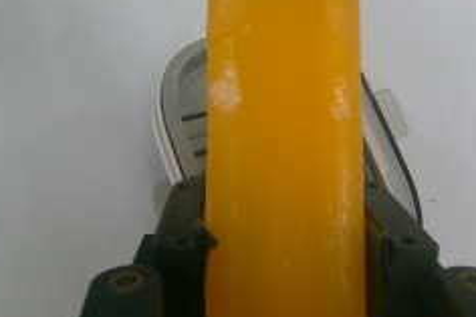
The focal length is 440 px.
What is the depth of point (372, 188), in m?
0.10
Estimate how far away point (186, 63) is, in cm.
18.0
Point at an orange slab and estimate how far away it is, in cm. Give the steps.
Location: (281, 194)
Opposite edges: (206, 187), (363, 184)
Span in the image = sqrt((363 - 206)**2 + (187 - 184)**2) = 157 px
True span ~ 3.0 cm
Depth = focal length * true span / span in the image = 440 * 3.0 / 157 = 8.4 cm
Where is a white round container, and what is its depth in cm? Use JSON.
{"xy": [176, 116], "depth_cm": 17.3}
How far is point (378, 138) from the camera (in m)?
0.17
